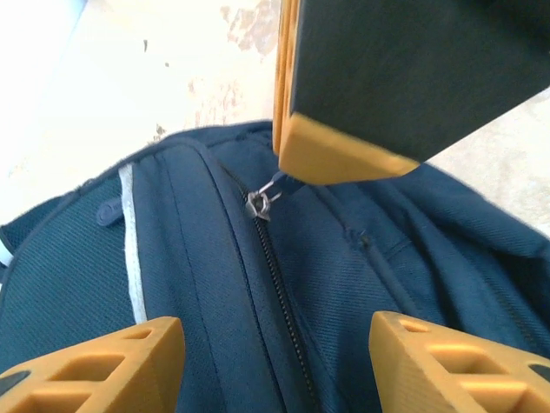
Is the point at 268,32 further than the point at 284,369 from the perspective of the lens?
Yes

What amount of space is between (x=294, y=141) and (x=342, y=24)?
28 millimetres

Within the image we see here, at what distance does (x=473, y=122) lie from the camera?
0.068m

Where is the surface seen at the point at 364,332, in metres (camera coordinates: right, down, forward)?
(0.031, 0.044, 0.119)

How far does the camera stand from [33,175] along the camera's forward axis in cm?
42.3

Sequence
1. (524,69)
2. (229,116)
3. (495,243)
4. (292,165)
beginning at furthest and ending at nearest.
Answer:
1. (229,116)
2. (495,243)
3. (292,165)
4. (524,69)

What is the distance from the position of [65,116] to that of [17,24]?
0.767 ft

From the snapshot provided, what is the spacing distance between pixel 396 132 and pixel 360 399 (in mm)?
92

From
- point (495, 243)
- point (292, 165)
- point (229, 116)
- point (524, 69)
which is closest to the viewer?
point (524, 69)

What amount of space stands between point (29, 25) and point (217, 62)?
427 mm

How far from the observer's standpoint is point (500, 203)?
7.13 inches

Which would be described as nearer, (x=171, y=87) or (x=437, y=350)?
(x=437, y=350)

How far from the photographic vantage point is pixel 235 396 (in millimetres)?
110

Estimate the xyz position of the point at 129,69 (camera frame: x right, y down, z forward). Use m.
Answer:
(-0.179, -0.168, 0.415)

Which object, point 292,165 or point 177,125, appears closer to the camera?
point 292,165

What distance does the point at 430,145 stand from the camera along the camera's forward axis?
74mm

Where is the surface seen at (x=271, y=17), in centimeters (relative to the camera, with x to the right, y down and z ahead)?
(-0.4, -18.6, 33.4)

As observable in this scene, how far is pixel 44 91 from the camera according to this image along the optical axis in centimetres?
50.0

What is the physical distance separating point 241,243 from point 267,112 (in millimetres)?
180

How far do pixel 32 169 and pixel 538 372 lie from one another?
1.707 feet

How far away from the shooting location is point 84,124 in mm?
413

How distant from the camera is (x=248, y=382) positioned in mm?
112

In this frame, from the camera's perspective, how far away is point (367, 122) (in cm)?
7.0
